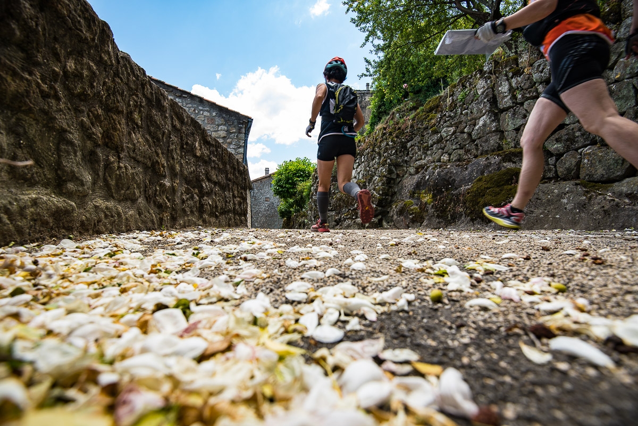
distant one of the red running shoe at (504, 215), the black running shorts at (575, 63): red running shoe
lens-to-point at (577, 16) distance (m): 1.79
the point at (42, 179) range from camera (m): 1.71
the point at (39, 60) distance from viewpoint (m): 1.69
